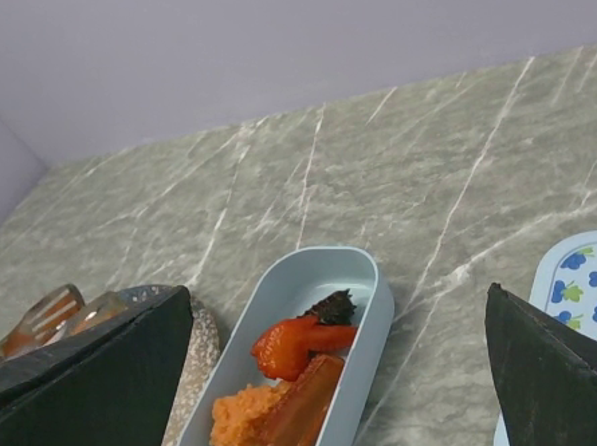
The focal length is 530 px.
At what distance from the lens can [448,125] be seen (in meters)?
0.499

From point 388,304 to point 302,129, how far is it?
1.047ft

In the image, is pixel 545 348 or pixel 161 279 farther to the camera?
pixel 161 279

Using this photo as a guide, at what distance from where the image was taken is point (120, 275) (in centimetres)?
59.0

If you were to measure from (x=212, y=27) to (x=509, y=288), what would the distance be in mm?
462

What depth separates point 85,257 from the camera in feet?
2.146

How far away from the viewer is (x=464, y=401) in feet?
1.007

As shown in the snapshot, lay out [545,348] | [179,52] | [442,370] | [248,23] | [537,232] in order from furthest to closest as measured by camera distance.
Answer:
[179,52]
[248,23]
[537,232]
[442,370]
[545,348]

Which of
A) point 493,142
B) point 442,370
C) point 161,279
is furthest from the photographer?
point 161,279

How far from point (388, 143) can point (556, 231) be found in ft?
0.684

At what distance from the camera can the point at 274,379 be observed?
1.250 feet

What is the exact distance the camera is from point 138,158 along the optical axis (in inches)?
30.90

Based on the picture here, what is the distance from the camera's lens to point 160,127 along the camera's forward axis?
0.784 meters

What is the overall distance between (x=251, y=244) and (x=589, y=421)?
1.471ft

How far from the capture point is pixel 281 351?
348 mm

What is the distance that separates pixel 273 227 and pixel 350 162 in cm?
10.1

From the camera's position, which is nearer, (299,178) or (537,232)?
(537,232)

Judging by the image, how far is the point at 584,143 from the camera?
1.312 ft

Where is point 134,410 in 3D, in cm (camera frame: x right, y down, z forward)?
(-3.5, 4.0, 11.5)

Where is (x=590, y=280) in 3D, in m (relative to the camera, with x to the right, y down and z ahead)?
(0.181, 0.036, 0.309)

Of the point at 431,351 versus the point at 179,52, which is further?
the point at 179,52

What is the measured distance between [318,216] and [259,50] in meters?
0.246

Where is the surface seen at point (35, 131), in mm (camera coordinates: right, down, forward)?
(-420, -146, 894)
